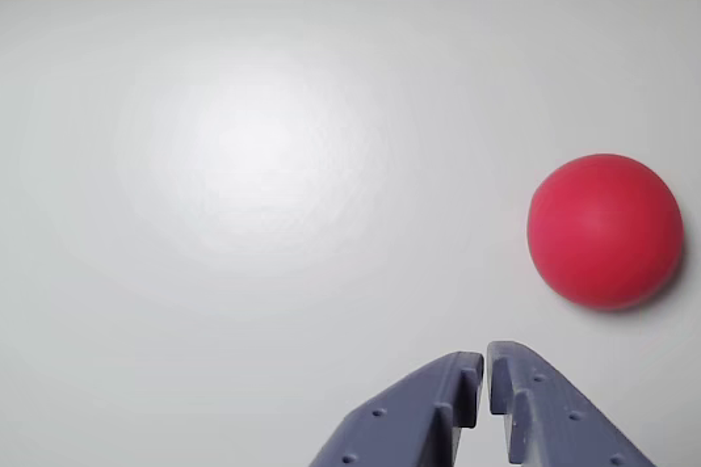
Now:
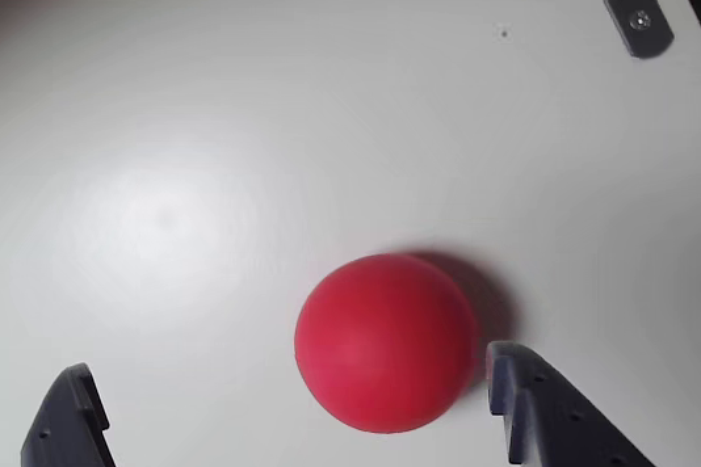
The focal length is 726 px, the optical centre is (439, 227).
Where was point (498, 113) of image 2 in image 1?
out of view
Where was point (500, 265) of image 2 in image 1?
[700, 224]
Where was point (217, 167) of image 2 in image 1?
[509, 54]
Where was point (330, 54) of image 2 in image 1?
[627, 13]
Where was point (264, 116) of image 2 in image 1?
[562, 34]
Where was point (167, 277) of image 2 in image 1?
[427, 121]
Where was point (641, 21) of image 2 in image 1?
out of view
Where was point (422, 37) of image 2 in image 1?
[696, 33]
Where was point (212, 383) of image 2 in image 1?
[427, 227]
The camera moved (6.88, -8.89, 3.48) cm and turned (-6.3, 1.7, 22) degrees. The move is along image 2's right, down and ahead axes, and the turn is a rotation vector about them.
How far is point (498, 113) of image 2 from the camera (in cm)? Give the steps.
In image 1: out of view, so can't triangulate
Depth by eye ≈ 26.3 cm
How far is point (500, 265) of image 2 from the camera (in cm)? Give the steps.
In image 1: (700, 224)
Lens distortion: too large to triangulate
Depth by eye ≈ 26.5 cm
